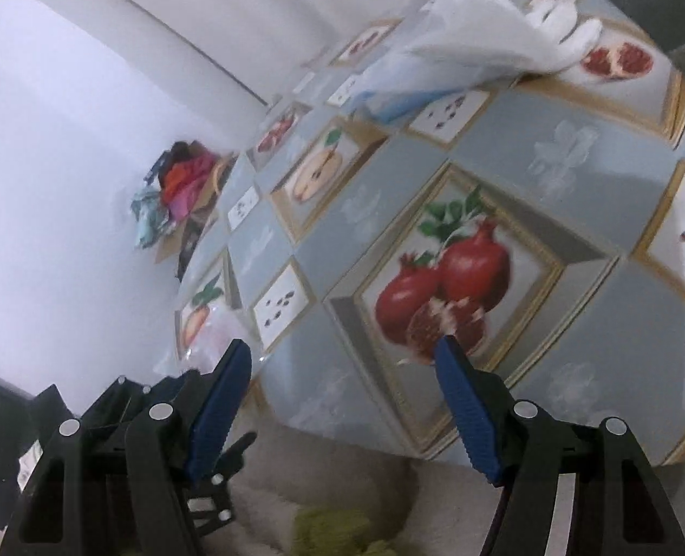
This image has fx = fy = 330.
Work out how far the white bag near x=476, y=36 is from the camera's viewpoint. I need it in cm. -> 18.8 cm
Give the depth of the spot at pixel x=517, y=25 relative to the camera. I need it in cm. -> 17.3 cm
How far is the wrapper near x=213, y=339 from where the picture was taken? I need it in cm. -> 32.1 cm
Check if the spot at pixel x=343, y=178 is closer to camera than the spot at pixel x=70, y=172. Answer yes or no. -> yes
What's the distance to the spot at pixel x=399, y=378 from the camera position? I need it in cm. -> 16.6 cm
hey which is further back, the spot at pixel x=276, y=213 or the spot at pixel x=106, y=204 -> the spot at pixel x=106, y=204
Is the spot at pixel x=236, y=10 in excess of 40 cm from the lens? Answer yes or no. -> yes
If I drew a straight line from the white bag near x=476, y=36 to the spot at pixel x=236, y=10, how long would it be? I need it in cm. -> 112.2 cm
